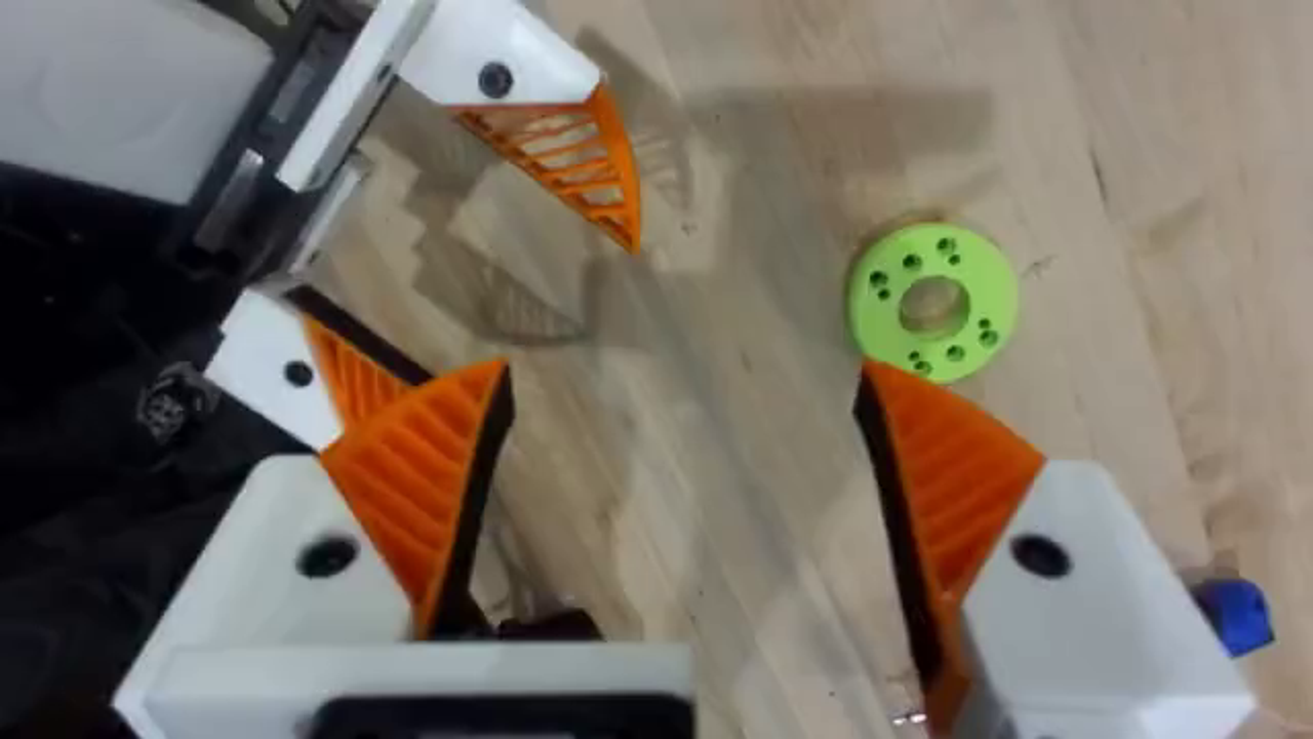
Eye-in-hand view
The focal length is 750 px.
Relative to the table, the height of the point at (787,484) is 0.0 cm.
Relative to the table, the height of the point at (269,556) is 34.5 cm.
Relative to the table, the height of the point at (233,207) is 19.4 cm.
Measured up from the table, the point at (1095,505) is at 32.9 cm.
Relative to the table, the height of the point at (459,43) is 17.8 cm.
